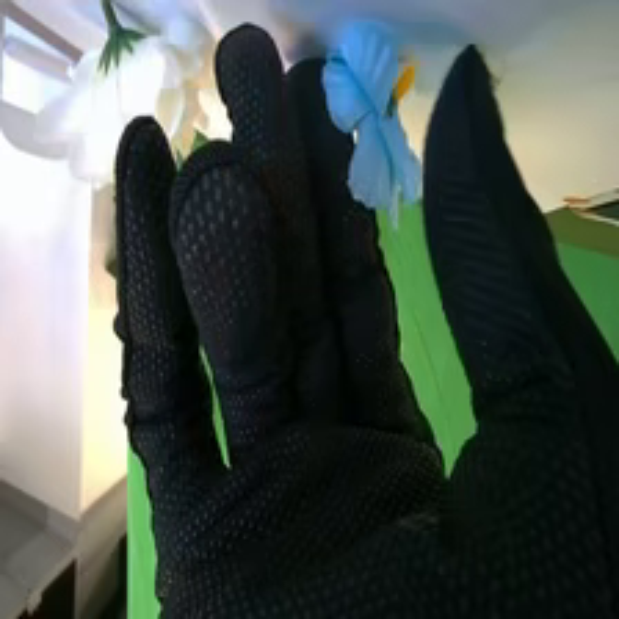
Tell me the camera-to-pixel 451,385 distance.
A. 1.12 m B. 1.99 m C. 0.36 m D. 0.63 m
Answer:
D
